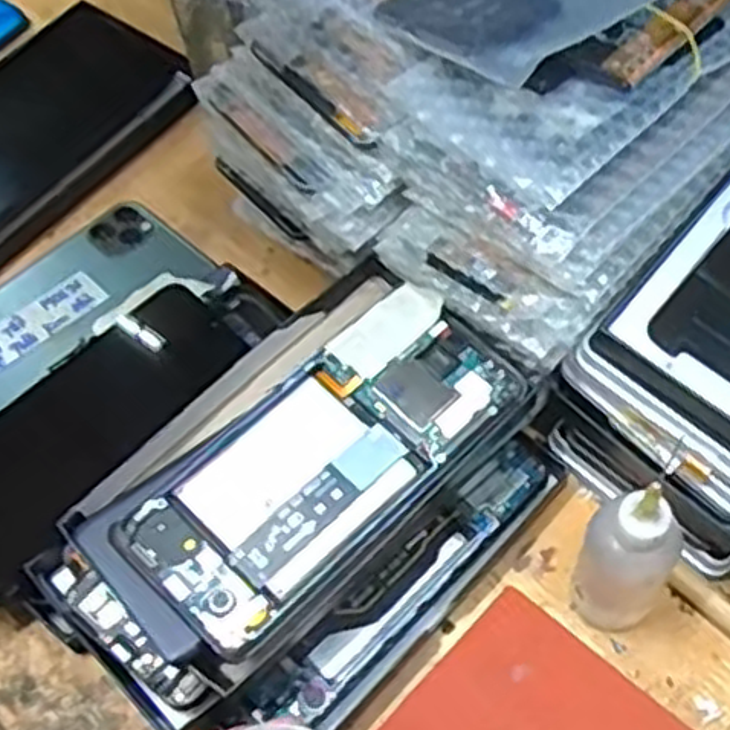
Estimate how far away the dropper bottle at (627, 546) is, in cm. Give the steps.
Endpoints: (658, 480), (599, 629)
Actual size ≈ 6.0 cm
Size in the image = √((658 - 599)² + (629 - 480)²) = 160 px
Focal length ≈ 970 px
Distance = focal length × actual size / size in the image = 970 × 6.0 / 160 = 36.4 cm
